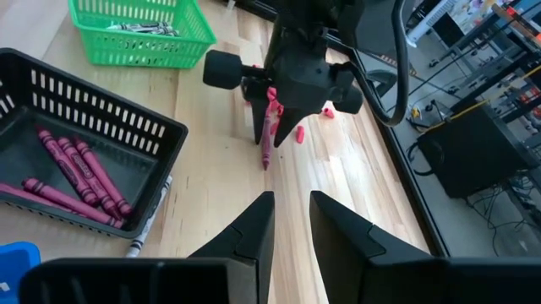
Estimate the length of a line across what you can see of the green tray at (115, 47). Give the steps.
Physical size ≈ 14.3 cm
Opposite edges: (81, 34), (213, 34)
Size in the image = 213 - 81 = 132 px
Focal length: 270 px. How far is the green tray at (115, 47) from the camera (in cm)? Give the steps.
Distance from the camera = focal length · physical size / size in the image = 270 · 14.3 / 132 = 29.2 cm
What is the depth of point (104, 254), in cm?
21.4
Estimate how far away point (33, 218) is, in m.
0.205
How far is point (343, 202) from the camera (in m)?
0.383
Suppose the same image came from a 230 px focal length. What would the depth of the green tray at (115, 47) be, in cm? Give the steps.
Distance from the camera = focal length · physical size / size in the image = 230 · 14.3 / 132 = 24.9 cm
